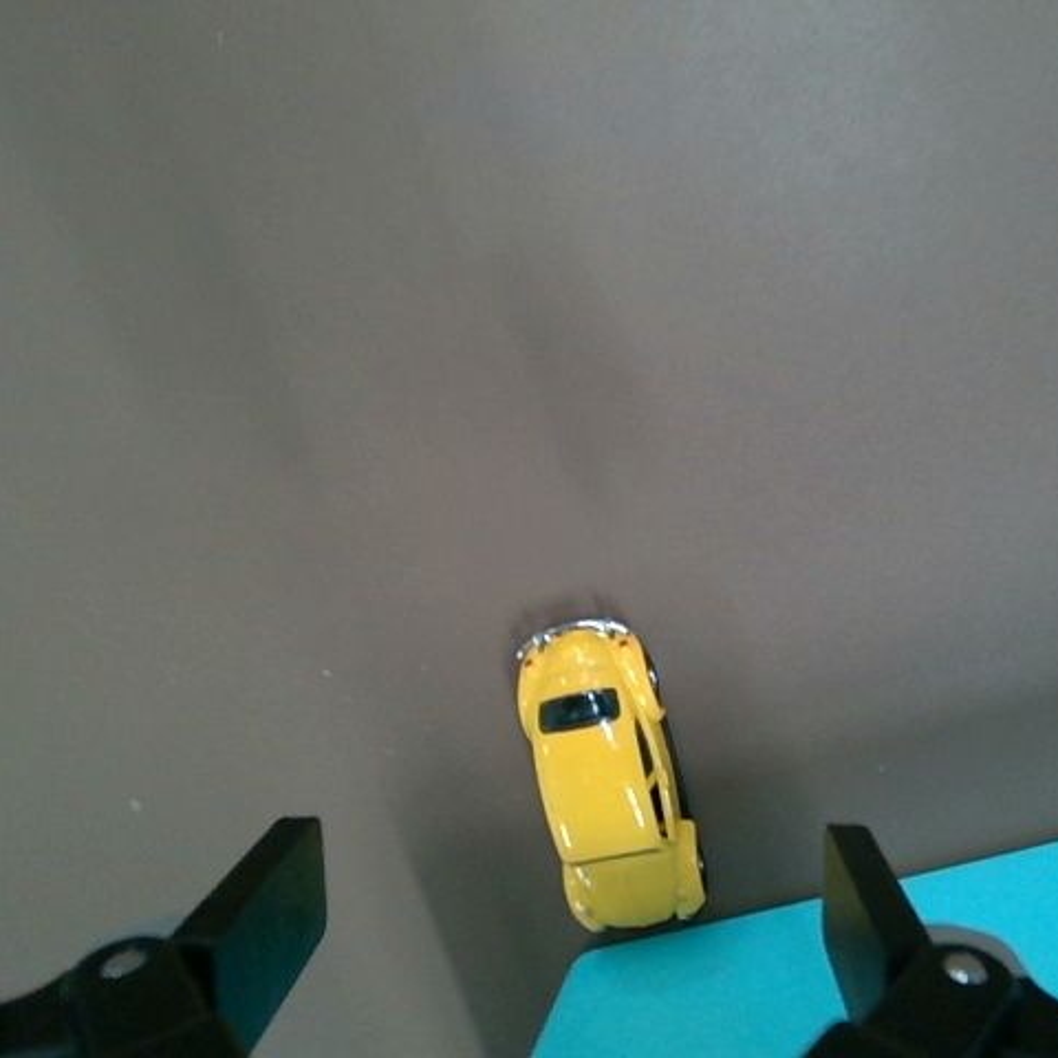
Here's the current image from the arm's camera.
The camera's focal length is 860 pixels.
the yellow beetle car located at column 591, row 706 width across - 4.5 centimeters.
